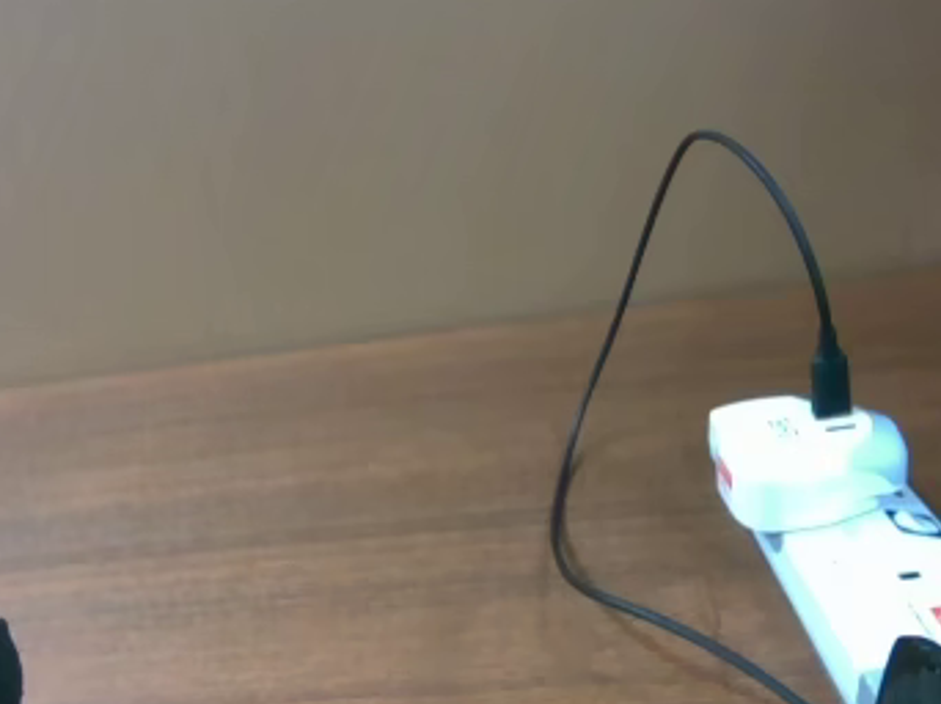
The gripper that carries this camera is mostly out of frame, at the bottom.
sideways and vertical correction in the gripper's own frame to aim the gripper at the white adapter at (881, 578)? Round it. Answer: The sideways and vertical offset from the gripper's axis to the white adapter at (881, 578) is 15 centimeters to the right and 13 centimeters down.
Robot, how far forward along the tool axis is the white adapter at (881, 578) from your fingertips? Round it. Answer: The remaining forward travel before the fingers are even with the white adapter at (881, 578) is 18 centimeters.
